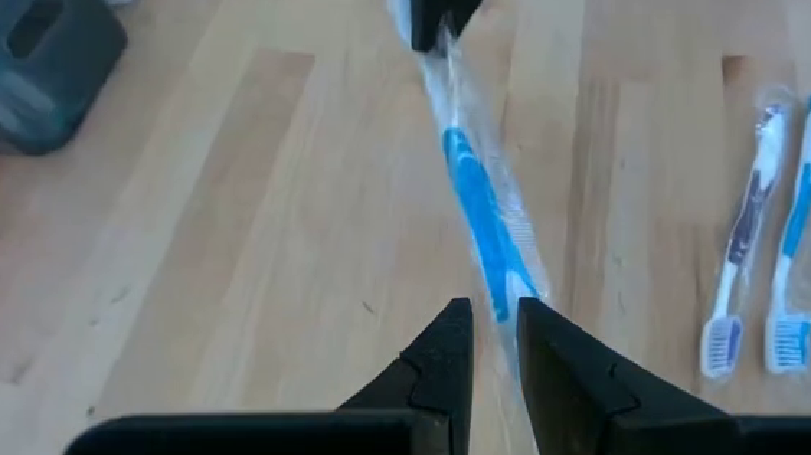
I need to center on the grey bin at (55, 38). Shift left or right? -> Should be left.
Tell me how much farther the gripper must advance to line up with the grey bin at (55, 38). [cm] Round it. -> Estimated 22 centimetres.
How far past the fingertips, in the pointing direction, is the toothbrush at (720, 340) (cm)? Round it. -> 10 centimetres from the fingertips.
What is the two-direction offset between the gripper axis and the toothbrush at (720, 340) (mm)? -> Go 124 millimetres to the right and 72 millimetres down.
